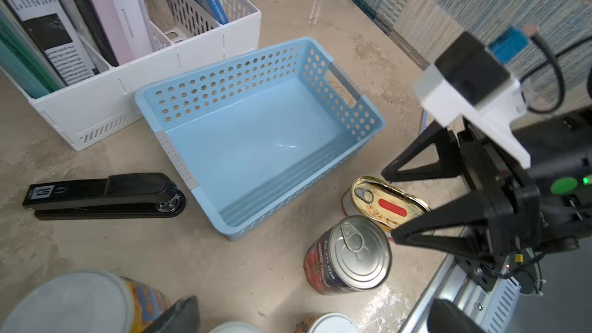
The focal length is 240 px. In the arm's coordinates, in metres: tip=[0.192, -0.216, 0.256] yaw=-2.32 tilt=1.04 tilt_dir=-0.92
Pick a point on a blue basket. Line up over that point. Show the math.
Blue basket: at (253, 124)
Where the gripper would land: (260, 323)
Error right in the picture ~ -0.044 m
Error up in the picture ~ 0.269 m
Picture right, in the arm's axes = (cos(yaw), sin(yaw)) = (cos(-2.32), sin(-2.32)) = (-0.681, -0.732)
Picture up, in the arm's axes = (-sin(yaw), cos(yaw)) = (0.732, -0.681)
Move = error right * picture right + error up * picture up = -0.044 * (-0.681, -0.732) + 0.269 * (0.732, -0.681) = (0.227, -0.151) m
New position = tip + move = (0.192, -0.216) + (0.227, -0.151) = (0.419, -0.367) m
Length of the move = sqrt(0.227**2 + (-0.151)**2) = 0.273 m
Lined up before the move (within 0.02 m)? 0.273 >= 0.02, so no
